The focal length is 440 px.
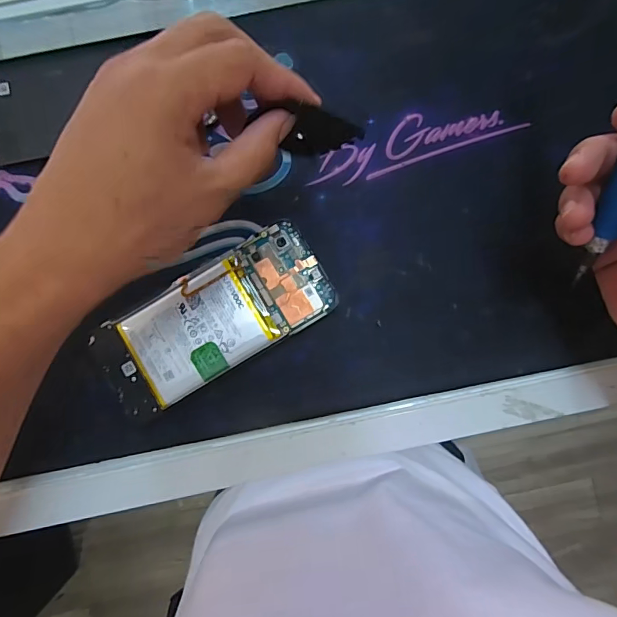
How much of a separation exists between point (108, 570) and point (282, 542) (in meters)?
1.410

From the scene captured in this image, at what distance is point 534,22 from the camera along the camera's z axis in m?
0.328

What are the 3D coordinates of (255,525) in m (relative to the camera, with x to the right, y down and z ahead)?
(-0.034, 0.142, 0.290)

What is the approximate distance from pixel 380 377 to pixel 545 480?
1.340 meters

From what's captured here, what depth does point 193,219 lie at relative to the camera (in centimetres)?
20.2

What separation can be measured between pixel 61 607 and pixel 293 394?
145.0 cm

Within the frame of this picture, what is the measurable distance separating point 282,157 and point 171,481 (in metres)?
0.242

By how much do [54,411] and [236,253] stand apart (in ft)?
0.550

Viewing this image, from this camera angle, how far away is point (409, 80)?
1.064 feet

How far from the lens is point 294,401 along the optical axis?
1.010 ft

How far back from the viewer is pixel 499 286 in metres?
0.312

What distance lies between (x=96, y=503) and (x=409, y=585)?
22.0 centimetres

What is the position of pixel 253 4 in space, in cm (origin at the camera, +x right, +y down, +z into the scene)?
(-4.1, -22.5, 32.8)

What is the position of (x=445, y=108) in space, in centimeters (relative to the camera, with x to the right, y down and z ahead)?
(10.0, -14.5, 32.3)

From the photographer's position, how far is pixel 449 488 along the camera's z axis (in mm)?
333

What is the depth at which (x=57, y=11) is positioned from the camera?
352 millimetres

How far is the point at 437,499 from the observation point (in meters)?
0.302

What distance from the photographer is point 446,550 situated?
234 mm
